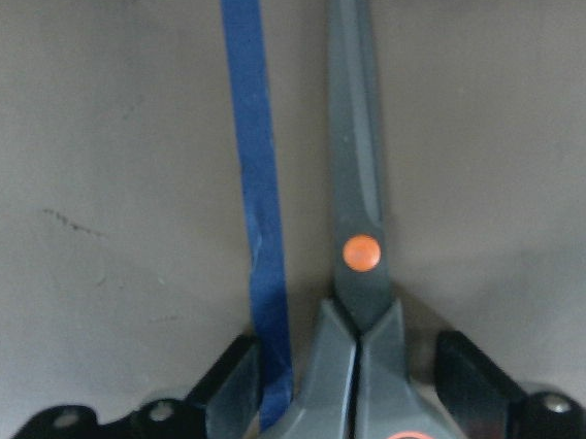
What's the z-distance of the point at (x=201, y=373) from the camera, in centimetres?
Approximately 14 centimetres.
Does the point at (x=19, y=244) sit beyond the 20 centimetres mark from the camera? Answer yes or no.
No.
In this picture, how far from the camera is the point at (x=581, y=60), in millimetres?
Approximately 124 millimetres.
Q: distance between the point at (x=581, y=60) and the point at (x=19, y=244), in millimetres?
Approximately 162 millimetres.
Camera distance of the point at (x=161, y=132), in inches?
Approximately 5 inches.
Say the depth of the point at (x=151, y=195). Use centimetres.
Approximately 13 centimetres.
